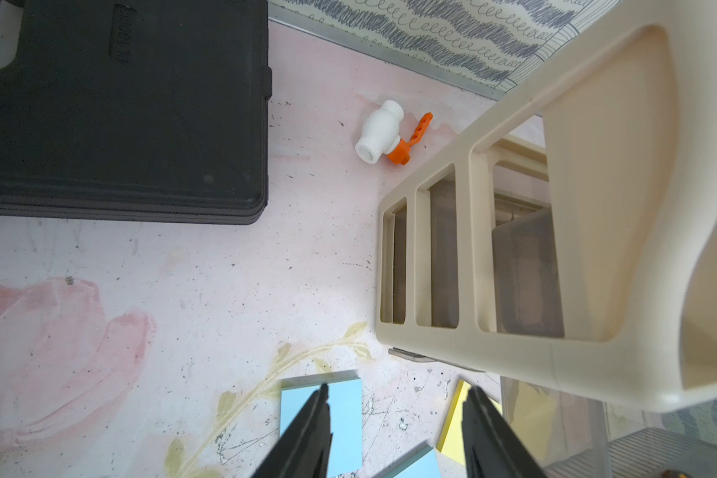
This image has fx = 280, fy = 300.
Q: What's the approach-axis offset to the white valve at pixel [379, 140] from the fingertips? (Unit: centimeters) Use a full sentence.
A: Projected onto the approach axis, the distance from the fingertips to the white valve at pixel [379, 140] comes to 28.3 cm.
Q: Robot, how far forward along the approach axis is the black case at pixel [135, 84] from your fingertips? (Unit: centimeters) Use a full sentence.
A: The forward offset of the black case from the gripper's fingertips along the gripper's pointing direction is 16.5 cm.
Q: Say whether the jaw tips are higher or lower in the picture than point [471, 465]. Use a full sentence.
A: In the picture, the jaw tips appear higher than point [471, 465].
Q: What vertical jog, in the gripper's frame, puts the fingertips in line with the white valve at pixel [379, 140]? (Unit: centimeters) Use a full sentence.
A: In the tool frame, the vertical correction needed to align with the white valve at pixel [379, 140] is 4.1 cm up.
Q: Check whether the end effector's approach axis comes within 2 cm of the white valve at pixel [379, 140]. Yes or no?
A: No.
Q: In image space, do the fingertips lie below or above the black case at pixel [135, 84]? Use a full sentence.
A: In the picture, the fingertips are below the black case at pixel [135, 84].
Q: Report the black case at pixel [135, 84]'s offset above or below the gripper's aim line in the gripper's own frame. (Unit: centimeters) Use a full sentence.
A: The up/down move of the end effector in its own frame that lines it up with the black case at pixel [135, 84] is 9.2 cm up.
